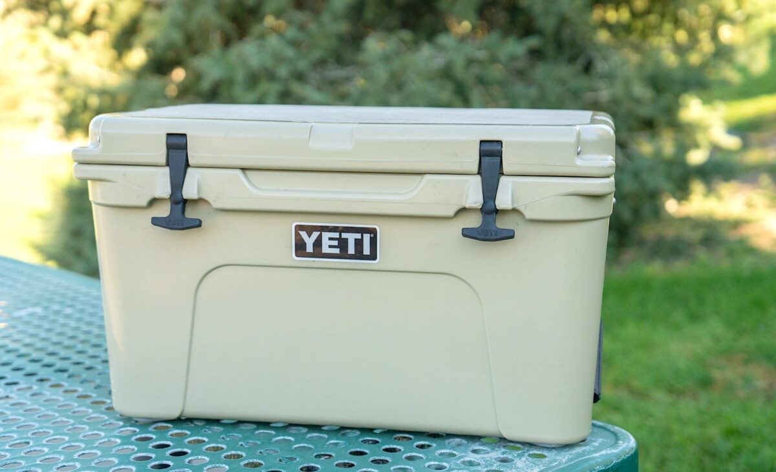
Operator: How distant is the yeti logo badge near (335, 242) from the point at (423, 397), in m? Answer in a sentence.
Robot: The segment joining the point at (423, 397) and the yeti logo badge near (335, 242) has a length of 0.22 m.
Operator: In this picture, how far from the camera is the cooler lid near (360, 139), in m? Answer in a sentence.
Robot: The camera sees the cooler lid near (360, 139) at a depth of 1.47 m.
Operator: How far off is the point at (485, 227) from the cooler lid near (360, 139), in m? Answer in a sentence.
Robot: The point at (485, 227) lies at a distance from the cooler lid near (360, 139) of about 0.18 m.
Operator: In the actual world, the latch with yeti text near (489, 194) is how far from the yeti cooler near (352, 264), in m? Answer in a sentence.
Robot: The yeti cooler near (352, 264) lies at a distance from the latch with yeti text near (489, 194) of about 0.19 m.
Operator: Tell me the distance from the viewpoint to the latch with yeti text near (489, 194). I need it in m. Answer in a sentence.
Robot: The picture puts the latch with yeti text near (489, 194) at a depth of 1.46 m.
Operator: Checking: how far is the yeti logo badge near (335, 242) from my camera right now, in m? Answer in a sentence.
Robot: The yeti logo badge near (335, 242) is at a depth of 1.51 m.
